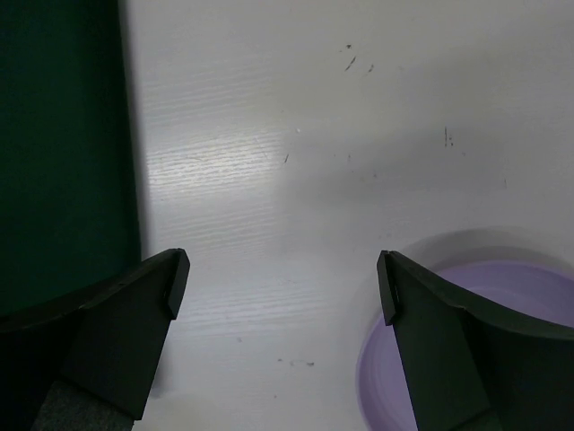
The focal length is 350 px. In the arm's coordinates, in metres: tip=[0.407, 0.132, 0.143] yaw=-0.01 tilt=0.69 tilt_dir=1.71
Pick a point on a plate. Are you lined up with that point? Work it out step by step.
Plate: at (529, 293)
Spot straight below the gripper: (308, 208)
Error right in the image ≈ 0.168 m
Error up in the image ≈ -0.061 m
Image right, in the arm's axes = (cos(yaw), sin(yaw)) = (cos(-0.01), sin(-0.01)) = (1.000, -0.010)
Image up, in the arm's axes = (-sin(yaw), cos(yaw)) = (0.010, 1.000)
Move = error right · image right + error up · image up = 0.168 · (1.000, -0.010) + (-0.061) · (0.010, 1.000) = (0.167, -0.063) m
New position = tip + move = (0.407, 0.132) + (0.167, -0.063) = (0.574, 0.069) m
Distance to move = √(0.167² + (-0.063)²) = 0.178 m
Lined up (within 0.02 m)? 0.178 ≥ 0.02, so no
